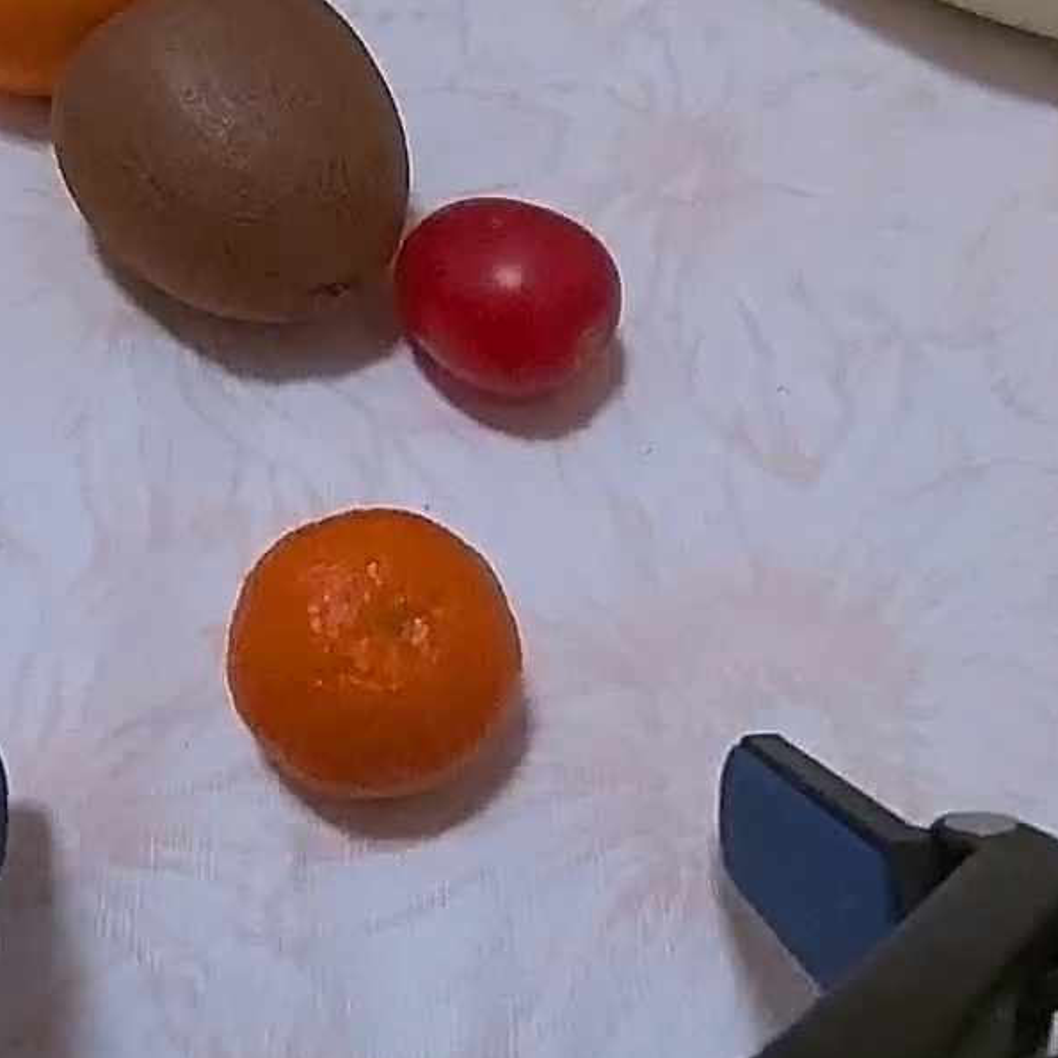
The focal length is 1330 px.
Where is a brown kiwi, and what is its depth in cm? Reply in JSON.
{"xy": [223, 127], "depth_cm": 19.4}
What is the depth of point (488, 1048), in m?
0.15
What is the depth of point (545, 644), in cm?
18.5
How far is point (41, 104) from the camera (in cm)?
24.8
